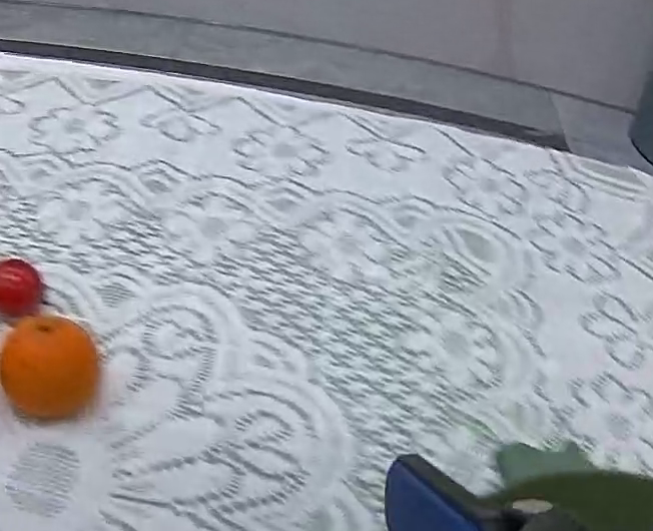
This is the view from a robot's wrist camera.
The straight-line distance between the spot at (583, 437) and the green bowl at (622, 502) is 12.0 cm.
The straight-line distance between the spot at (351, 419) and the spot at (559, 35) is 138.5 cm.
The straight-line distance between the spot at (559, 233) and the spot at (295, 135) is 18.7 cm.
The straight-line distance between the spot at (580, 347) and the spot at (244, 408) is 19.1 cm.
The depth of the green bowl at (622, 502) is 23.5 cm.
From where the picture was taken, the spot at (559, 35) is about 150.5 cm away.
